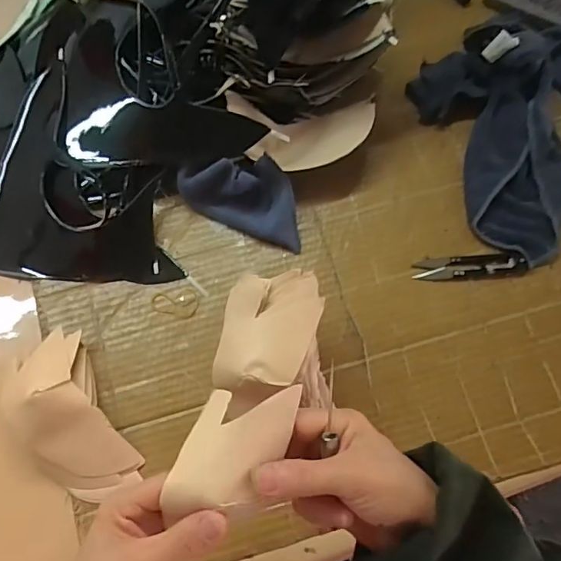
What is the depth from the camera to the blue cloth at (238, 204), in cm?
48.0
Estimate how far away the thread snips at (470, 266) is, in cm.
47.6
